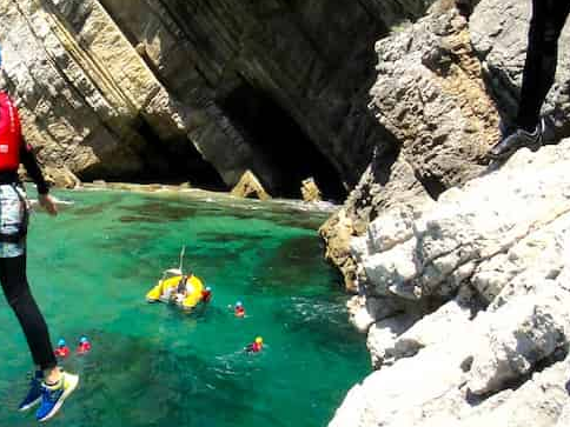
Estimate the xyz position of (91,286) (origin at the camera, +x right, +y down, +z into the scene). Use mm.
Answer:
(-4136, 1559, 17817)

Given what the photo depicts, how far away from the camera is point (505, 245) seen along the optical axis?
664 centimetres

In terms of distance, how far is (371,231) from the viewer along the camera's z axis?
8.62m

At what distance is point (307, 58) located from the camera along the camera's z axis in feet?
91.7

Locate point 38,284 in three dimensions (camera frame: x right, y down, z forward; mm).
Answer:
(-5277, 1520, 17734)

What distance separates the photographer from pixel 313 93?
28240mm

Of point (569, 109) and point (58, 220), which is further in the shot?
point (58, 220)

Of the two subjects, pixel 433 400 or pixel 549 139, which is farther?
pixel 549 139

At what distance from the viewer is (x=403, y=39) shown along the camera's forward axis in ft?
45.8

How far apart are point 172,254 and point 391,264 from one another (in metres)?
13.7

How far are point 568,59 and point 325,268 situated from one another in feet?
37.7

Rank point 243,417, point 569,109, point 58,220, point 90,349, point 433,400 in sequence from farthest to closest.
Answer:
point 58,220 → point 90,349 → point 243,417 → point 569,109 → point 433,400

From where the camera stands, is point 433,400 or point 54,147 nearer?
point 433,400

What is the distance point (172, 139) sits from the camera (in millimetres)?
31791

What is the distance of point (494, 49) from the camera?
11007mm

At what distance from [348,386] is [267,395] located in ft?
3.90

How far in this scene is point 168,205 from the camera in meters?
28.0

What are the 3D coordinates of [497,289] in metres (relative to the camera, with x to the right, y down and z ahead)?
(1.48, 0.53, 6.34)

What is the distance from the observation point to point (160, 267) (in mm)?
19567

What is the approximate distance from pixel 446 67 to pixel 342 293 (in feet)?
20.9

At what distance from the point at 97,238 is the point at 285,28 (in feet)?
33.3

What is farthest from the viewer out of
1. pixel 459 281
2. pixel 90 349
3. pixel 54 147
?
pixel 54 147

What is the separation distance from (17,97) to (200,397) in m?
22.1
